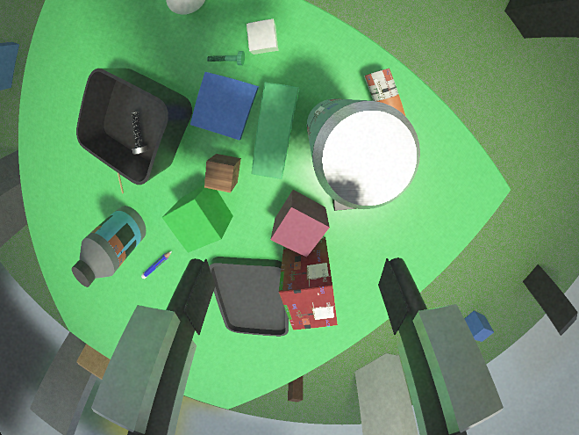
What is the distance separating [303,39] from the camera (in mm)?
171

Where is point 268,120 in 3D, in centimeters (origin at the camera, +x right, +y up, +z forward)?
(-1.8, 8.1, 18.1)

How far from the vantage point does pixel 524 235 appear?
103.3 cm

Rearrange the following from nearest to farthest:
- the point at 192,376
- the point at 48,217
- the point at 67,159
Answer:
the point at 67,159 → the point at 48,217 → the point at 192,376

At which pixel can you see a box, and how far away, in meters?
(308,288), 0.209 meters

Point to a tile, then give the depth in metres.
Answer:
(224, 105), 0.200 metres

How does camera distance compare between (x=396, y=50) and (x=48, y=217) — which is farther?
(x=396, y=50)

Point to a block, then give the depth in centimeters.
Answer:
[222,172], 21.3 centimeters

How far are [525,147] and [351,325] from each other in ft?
4.582

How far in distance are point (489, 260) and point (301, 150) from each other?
5.497 ft

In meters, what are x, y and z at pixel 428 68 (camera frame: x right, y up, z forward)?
(0.556, 0.604, 0.671)

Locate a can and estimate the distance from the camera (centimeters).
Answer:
[362, 151], 9.4 centimeters

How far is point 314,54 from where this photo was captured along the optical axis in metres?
0.178

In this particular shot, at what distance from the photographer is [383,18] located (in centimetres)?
59.4

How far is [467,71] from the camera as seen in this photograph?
64.2 centimetres

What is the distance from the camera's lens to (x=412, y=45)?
634mm

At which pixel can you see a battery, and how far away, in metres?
(384, 89), 0.168 metres

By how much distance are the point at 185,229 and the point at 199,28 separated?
0.210 metres

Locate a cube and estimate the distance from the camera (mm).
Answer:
(198, 218), 215 mm

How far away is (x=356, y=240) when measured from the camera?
0.910ft

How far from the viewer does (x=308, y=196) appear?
252 millimetres

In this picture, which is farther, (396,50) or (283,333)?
(396,50)

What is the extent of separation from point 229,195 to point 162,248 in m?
0.145
